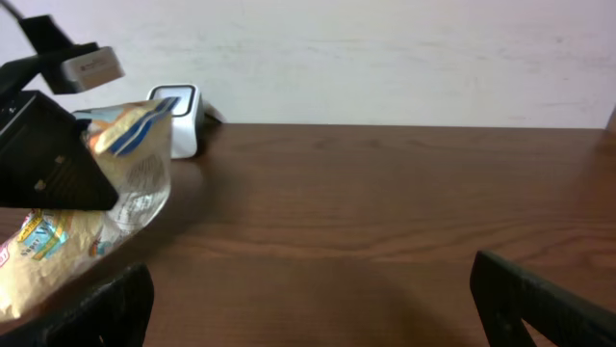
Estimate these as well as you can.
Prompt: Using a camera frame where z increases straight out from the lens, is the z value of the printed snack pouch larger than that of the white barcode scanner?
A) yes B) no
Response: B

Prompt: If the only one of the printed snack pouch and the white barcode scanner left unmoved is the one nearest the lens, is the white barcode scanner left unmoved?
A) yes B) no
Response: B

